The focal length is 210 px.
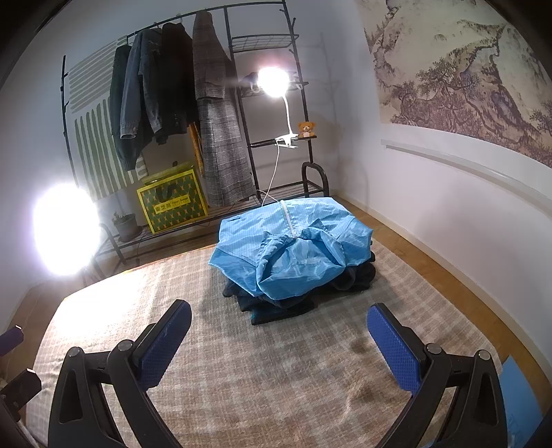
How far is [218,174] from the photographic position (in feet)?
2.89

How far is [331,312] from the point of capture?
35.9 centimetres

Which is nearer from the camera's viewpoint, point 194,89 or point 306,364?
point 306,364

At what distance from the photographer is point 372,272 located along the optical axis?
401 mm

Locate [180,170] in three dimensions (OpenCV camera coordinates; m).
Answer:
(-0.502, -0.355, 1.001)

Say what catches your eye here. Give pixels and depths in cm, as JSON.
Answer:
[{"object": "blue jacket", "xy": [293, 248], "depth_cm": 40.3}]

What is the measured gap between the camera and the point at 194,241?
4.606ft

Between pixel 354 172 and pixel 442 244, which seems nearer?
pixel 442 244

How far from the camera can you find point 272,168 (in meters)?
1.56

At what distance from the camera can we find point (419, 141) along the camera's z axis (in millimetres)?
733

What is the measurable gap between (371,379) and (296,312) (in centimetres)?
17.9

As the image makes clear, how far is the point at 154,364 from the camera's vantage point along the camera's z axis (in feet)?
0.20

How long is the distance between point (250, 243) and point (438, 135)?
0.85 meters

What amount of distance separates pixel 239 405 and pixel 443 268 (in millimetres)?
1022

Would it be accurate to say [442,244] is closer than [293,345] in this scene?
No

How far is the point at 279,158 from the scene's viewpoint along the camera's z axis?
5.059 ft

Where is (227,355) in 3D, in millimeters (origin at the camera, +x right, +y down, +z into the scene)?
(-81, 195, 310)

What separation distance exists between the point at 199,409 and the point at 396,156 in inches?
48.37
